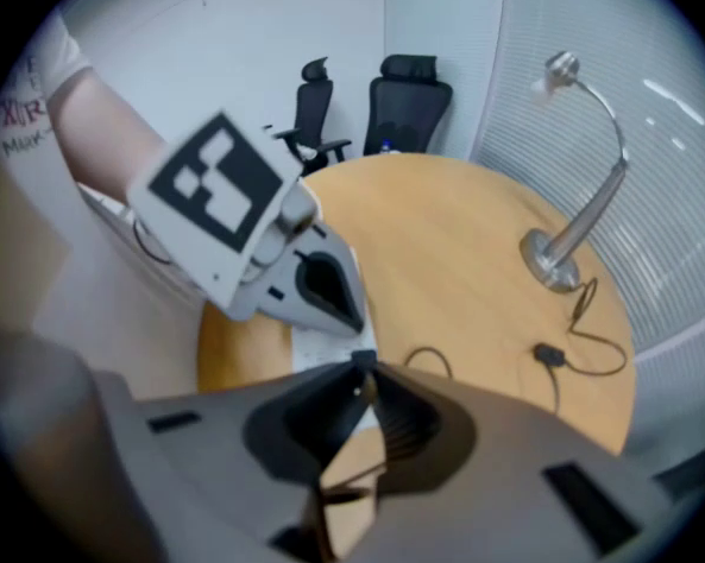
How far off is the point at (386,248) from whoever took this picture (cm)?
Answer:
30.0
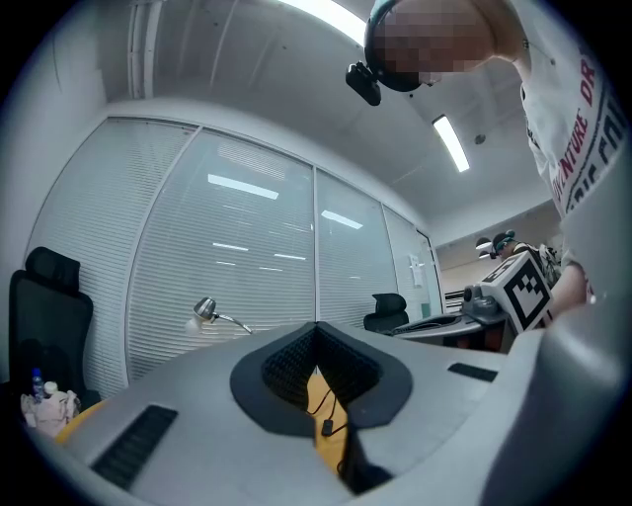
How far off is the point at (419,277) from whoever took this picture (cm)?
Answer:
197.0
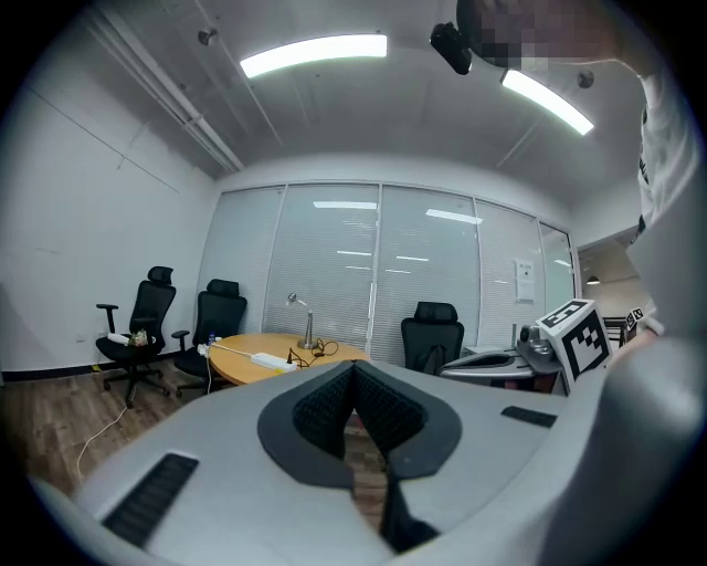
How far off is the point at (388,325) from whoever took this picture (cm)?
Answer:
145.9
